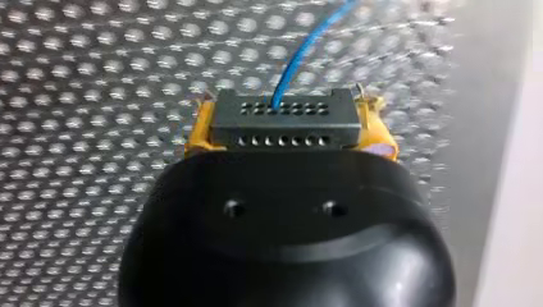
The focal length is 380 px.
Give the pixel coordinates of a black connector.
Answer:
[282,110]

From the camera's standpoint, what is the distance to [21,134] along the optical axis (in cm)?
30.8

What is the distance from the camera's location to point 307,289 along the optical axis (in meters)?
0.07

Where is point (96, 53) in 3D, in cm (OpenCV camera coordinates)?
(-12.7, -7.6, 28.0)

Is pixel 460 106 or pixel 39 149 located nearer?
pixel 460 106

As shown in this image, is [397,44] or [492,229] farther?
[492,229]

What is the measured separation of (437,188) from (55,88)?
0.31 metres

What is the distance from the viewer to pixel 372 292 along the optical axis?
0.07 m

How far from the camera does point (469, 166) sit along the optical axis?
1.002 feet

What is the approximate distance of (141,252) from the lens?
0.08 meters

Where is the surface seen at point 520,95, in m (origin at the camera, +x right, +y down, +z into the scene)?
(0.183, -0.046, 0.281)

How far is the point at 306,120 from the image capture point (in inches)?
4.68

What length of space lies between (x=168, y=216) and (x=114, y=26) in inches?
9.30

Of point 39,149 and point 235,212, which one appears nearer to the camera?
point 235,212

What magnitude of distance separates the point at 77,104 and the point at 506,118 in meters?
0.33

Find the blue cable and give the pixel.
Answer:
[299, 58]

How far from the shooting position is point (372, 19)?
26.4 centimetres

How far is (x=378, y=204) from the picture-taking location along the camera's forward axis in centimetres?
8.1

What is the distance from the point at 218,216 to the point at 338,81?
0.22 m
